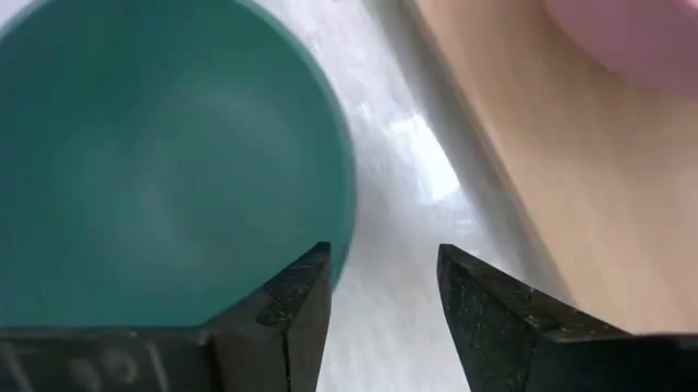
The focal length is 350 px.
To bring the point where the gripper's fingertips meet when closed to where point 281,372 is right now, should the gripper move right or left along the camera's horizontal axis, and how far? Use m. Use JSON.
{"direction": "left", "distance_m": 0.022}

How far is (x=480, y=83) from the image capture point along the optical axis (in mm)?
142

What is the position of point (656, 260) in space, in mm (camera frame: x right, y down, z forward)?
(117, 24, 134)

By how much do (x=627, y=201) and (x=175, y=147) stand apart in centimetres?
20.3

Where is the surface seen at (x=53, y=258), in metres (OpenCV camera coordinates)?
(-0.132, 0.027, 0.154)

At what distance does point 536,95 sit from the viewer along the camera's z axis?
138mm

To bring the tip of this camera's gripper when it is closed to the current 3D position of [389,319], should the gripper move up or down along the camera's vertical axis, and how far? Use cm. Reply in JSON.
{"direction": "down", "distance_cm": 4.7}

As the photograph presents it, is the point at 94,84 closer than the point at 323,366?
Yes

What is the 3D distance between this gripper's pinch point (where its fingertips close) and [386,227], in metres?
0.081

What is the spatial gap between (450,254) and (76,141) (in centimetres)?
17.3

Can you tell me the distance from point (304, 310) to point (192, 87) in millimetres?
141

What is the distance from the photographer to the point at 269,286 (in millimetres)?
75

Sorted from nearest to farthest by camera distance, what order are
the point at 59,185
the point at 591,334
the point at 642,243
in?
the point at 591,334 → the point at 642,243 → the point at 59,185

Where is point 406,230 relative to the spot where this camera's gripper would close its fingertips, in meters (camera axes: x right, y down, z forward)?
(0.018, -0.001, 0.080)

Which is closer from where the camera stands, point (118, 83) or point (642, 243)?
point (642, 243)

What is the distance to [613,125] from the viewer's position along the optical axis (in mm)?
136

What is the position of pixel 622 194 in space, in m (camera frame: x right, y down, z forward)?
(0.104, -0.001, 0.135)

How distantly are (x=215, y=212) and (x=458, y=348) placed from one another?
5.31 inches

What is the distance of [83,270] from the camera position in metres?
0.160

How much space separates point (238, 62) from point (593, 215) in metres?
0.162

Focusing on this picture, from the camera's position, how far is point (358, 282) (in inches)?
7.56

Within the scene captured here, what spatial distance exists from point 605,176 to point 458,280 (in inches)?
3.61

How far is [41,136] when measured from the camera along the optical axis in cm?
15.1

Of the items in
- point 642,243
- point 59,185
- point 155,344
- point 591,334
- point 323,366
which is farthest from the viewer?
point 323,366

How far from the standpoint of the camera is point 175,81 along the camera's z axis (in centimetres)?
16.7

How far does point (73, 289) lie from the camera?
0.155 m
